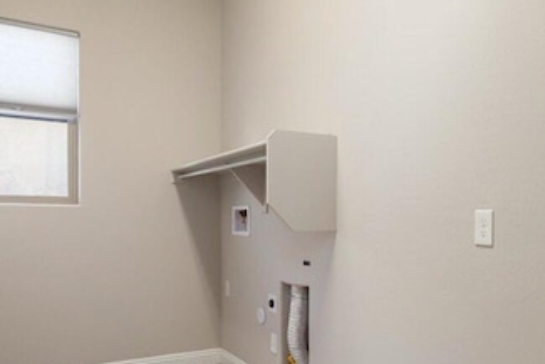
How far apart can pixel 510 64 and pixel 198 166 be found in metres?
2.07

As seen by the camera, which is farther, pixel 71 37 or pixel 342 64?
pixel 71 37

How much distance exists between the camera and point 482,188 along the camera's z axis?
1.61 metres

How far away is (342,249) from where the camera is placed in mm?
2320

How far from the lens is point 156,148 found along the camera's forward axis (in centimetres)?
364

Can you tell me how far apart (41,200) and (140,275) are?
76 centimetres

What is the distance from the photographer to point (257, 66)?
3268mm

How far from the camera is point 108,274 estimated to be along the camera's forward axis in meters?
3.44

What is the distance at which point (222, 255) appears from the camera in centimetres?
373

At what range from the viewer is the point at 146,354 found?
137 inches

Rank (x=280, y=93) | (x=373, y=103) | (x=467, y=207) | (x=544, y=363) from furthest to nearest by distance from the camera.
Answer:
(x=280, y=93)
(x=373, y=103)
(x=467, y=207)
(x=544, y=363)

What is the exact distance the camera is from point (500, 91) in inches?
61.6

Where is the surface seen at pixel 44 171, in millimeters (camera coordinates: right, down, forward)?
(-1410, -45, 3425)

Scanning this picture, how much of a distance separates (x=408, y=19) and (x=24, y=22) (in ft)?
7.99

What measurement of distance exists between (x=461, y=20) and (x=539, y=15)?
315 mm

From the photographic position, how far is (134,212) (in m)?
3.54

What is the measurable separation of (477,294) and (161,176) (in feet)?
8.25

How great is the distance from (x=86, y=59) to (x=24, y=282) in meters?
1.44

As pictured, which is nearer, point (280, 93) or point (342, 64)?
point (342, 64)

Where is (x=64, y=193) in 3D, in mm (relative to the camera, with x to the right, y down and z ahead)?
(-1308, 92, 3455)

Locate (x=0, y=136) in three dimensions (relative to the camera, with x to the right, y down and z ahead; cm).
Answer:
(-162, -25, 335)

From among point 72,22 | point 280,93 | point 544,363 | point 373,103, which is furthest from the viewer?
point 72,22
